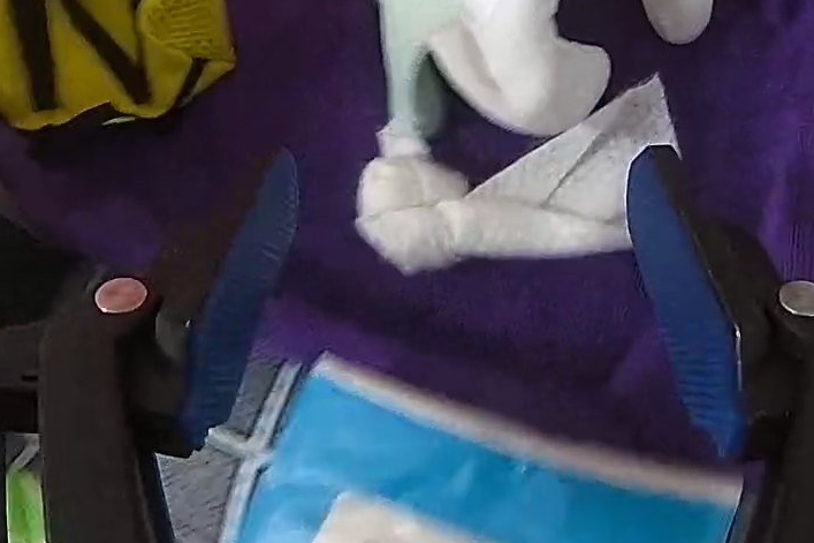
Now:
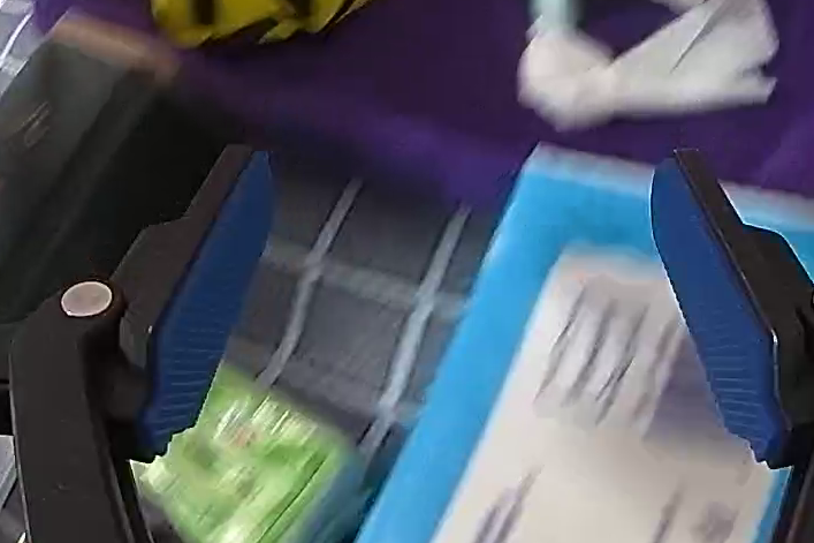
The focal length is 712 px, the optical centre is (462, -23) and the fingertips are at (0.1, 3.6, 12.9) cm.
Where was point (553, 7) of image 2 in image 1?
[403, 111]
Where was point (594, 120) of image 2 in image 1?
[443, 265]
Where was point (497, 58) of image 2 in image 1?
[344, 165]
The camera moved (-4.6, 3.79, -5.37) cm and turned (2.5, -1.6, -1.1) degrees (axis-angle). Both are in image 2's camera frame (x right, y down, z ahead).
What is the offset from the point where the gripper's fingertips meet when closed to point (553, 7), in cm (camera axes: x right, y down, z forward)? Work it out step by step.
Same point in image 1: (403, 111)
Lens distortion: small
Without the rotation = (403, 111) rotated by (-2.5, 1.6, 1.1) degrees = (420, 142)
Shift in y = 142 - 7 = 135 px
Pixels from centre = 142 - (-23) = 165 px
Depth = (focal length * move down - pixels from centre * move ahead) / shift = (712 * 3.79 - 165 * (-5.37)) / 135 = (2698.48 - (-886.05)) / 135 = 3584.53 / 135 = 26.6 cm
Right of the camera = (x - centre x) * depth / focal length = (553 - 462) * 26.6 / 712 = 3.4 cm
Down from the camera = (y - centre y) * depth / focal length = (7 - (-23)) * 26.6 / 712 = 1.1 cm
Offset = (right, down, depth) - fingertips = (3.4, 1.1, 26.6) - (0.1, 3.6, 12.9) = (3.3, -2.5, 13.7) cm
Between the fingers? no
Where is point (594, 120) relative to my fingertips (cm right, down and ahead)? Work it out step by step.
Same point in image 1: (443, 265)
Lens distortion: significant, but it mostly cancels in the depth
Without the rotation = (443, 265) rotated by (-2.5, 1.6, 1.1) degrees = (457, 301)
Shift in y = 301 - 120 = 181 px
Pixels from centre = 301 - (-23) = 324 px
Depth = (focal length * move down - pixels from centre * move ahead) / shift = (712 * 3.79 - 324 * (-5.37)) / 181 = (2698.48 - (-1739.88)) / 181 = 4438.36 / 181 = 24.5 cm
Right of the camera ≈ 4.7 cm
Down from the camera ≈ 5.1 cm
Offset = (right, down, depth) - fingertips = (4.7, 5.1, 24.5) - (0.1, 3.6, 12.9) = (4.6, 1.5, 11.6) cm
Between the fingers? no
